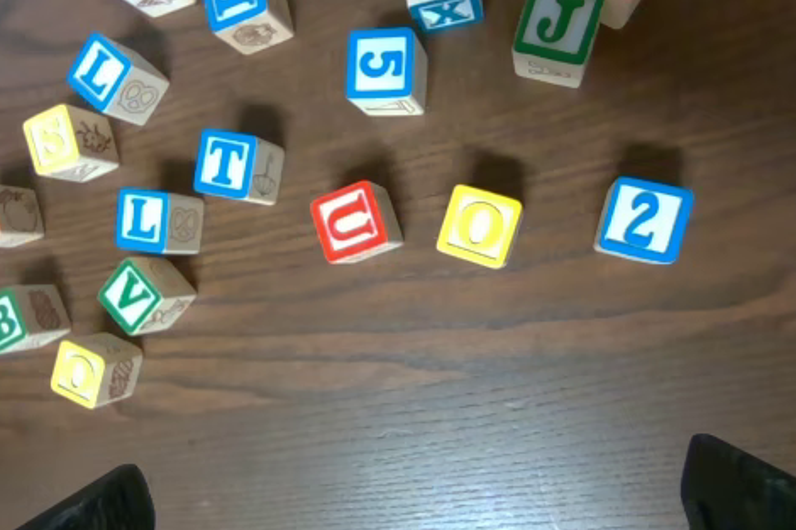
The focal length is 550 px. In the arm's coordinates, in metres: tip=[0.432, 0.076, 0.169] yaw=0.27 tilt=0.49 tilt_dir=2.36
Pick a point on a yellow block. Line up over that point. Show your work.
Yellow block: at (481, 219)
Going straight down, the gripper lands at: (493, 368)
Error right in the image: about -0.002 m
Error up in the image: about 0.067 m
Image right, in the arm's axes = (cos(yaw), sin(yaw)) = (cos(0.27), sin(0.27)) = (0.964, 0.267)
Image up, in the arm's axes = (-sin(yaw), cos(yaw)) = (-0.267, 0.964)
Move = error right * image right + error up * image up = -0.002 * (0.964, 0.267) + 0.067 * (-0.267, 0.964) = (-0.020, 0.064) m
Target = tip + move = (0.432, 0.076) + (-0.020, 0.064) = (0.412, 0.140) m
Length of the move = sqrt((-0.020)^2 + 0.064^2) = 0.067 m
Lined up before moving (within 0.02 m)? 0.067 >= 0.02, so no
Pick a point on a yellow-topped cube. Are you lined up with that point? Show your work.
Yellow-topped cube: at (68, 132)
Going straight down, the gripper lands at: (493, 368)
Error right in the image: about -0.214 m
Error up in the image: about 0.117 m
Image right, in the arm's axes = (cos(yaw), sin(yaw)) = (cos(0.27), sin(0.27)) = (0.964, 0.267)
Image up, in the arm's axes = (-sin(yaw), cos(yaw)) = (-0.267, 0.964)
Move = error right * image right + error up * image up = -0.214 * (0.964, 0.267) + 0.117 * (-0.267, 0.964) = (-0.238, 0.056) m
Target = tip + move = (0.432, 0.076) + (-0.238, 0.056) = (0.194, 0.132) m
Length of the move = sqrt((-0.238)^2 + 0.056^2) = 0.244 m
Lined up (within 0.02 m)? 0.244 >= 0.02, so no
